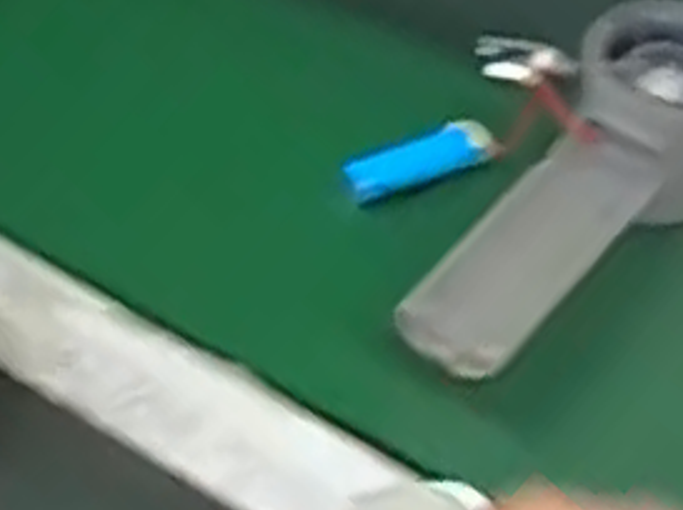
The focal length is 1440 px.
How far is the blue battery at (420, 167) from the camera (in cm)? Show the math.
Endpoints: (348, 188), (492, 134)
Actual span ≈ 5.4 cm
Apparent span = √((492 - 348)² + (188 - 134)²) = 154 px
Distance from the camera = focal length · actual span / apparent span = 1440 · 5.4 / 154 = 50.5 cm
